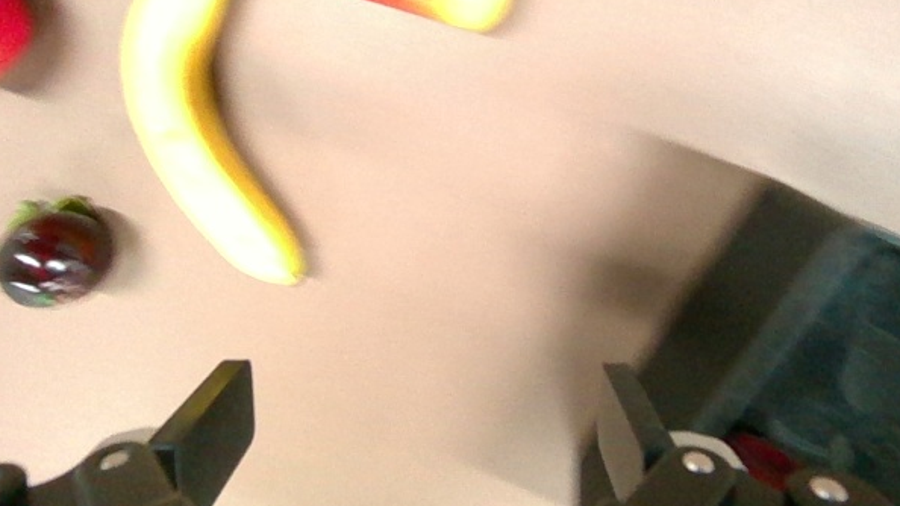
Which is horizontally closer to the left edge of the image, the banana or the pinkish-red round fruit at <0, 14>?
the pinkish-red round fruit
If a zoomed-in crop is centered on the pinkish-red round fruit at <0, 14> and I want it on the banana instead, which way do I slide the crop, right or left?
right
